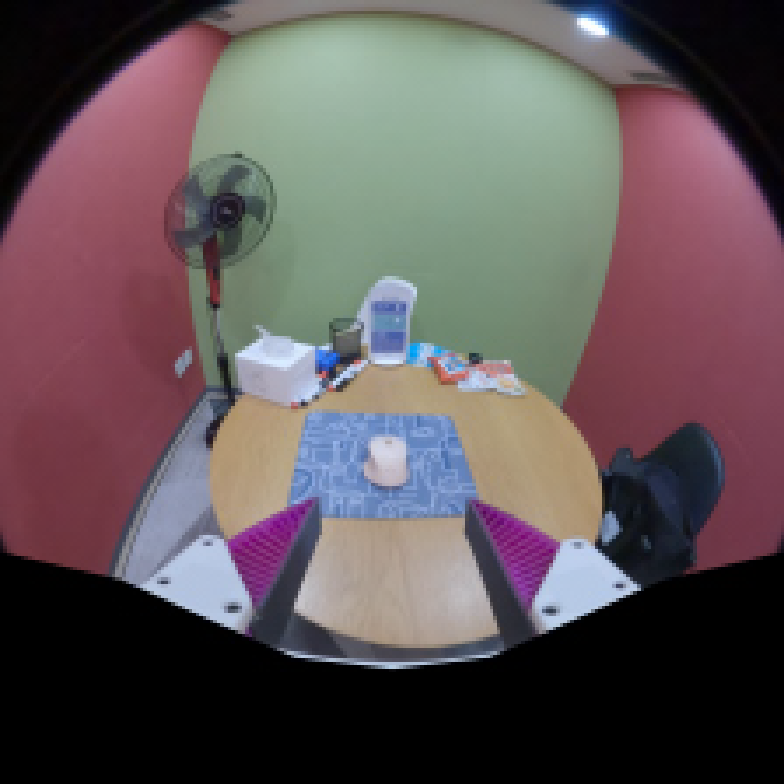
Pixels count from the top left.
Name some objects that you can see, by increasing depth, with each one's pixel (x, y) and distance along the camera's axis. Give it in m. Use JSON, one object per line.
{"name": "blue patterned placemat", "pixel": [330, 449], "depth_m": 0.525}
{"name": "white tissue box", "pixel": [288, 379], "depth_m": 0.589}
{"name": "black mesh pen holder", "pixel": [344, 334], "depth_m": 0.747}
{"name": "white electronic device", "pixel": [390, 320], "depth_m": 0.751}
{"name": "black standing fan", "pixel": [225, 204], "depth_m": 0.764}
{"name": "orange snack packet", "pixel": [449, 369], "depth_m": 0.772}

